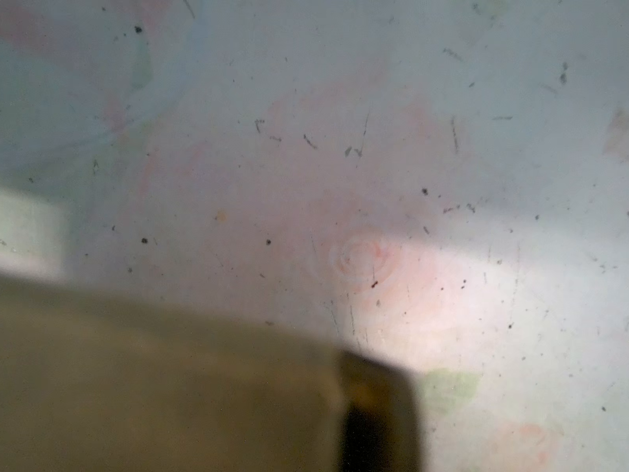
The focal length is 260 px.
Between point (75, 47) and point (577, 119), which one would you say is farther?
point (75, 47)

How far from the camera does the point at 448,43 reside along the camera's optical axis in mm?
137

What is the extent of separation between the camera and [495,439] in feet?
0.497

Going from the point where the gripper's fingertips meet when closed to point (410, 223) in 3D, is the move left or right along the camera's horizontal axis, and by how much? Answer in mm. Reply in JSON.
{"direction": "right", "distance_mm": 48}

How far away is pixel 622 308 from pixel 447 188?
116 mm

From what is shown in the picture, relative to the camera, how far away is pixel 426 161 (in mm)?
144

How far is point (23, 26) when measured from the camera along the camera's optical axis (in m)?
0.179

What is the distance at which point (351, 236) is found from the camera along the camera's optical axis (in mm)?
156

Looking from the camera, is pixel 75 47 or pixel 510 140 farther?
pixel 75 47

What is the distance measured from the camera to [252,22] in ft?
0.506

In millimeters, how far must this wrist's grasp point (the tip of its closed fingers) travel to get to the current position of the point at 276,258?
89

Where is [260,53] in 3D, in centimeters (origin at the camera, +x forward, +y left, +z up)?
(15.5, 2.9, 9.5)

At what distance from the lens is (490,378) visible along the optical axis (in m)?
0.149

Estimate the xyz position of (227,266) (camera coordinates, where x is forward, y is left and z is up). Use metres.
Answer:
(0.172, 0.053, -0.019)

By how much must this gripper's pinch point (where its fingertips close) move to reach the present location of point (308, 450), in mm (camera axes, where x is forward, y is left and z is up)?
(76, 11, -76)

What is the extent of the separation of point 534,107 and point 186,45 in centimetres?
19.3

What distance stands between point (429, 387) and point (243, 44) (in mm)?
217

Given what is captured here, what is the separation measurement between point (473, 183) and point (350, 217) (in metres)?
0.070

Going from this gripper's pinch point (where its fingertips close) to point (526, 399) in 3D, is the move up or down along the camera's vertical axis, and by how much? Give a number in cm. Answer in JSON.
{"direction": "down", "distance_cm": 3.8}

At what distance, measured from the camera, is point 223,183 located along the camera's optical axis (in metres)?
0.167

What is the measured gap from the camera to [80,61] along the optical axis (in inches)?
6.89

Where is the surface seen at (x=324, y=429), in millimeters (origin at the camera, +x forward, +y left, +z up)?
(71, -3, -50)

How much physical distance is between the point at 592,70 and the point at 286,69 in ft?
0.516

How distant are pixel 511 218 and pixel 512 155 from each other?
32mm

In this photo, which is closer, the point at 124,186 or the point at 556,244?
the point at 556,244
